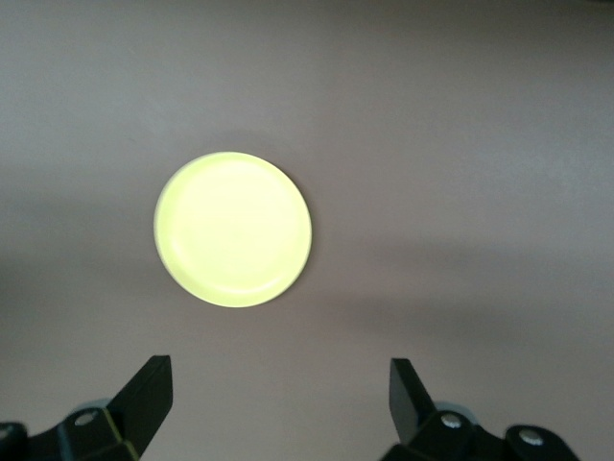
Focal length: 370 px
Relative to point (466, 81), point (379, 424) is further back by seven centimetres.
Relative to point (539, 89), point (178, 422) is further back by eight centimetres.
Point (246, 393) lies at roughly forty-nine centimetres from the camera.
The z-distance from the camera to point (563, 208) is forty-four centimetres.
